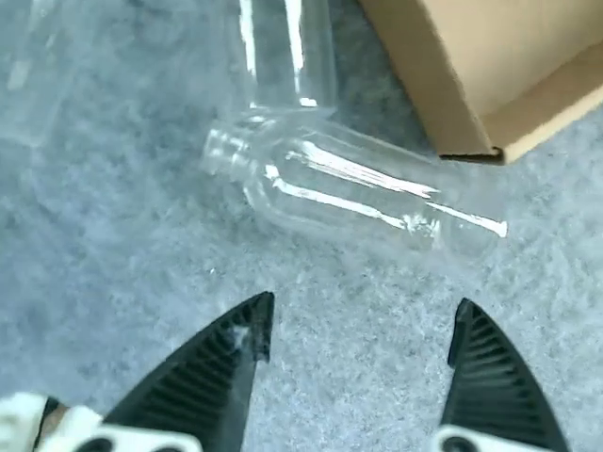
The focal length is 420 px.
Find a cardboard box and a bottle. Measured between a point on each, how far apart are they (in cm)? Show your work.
Cardboard box: at (497, 74), depth ≈ 18.5 cm
Bottle: at (323, 179), depth ≈ 17.3 cm
Gap in the image plane ≈ 8.8 cm
Depth gap = 18.5 - 17.3 = 1.2 cm
Straight-line distance = sqrt(gap in the image plane^2 + depth gap^2) = sqrt(8.8^2 + 1.2^2) = 8.9 cm
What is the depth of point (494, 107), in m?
0.185
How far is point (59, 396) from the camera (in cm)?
16.0
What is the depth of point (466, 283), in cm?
19.8
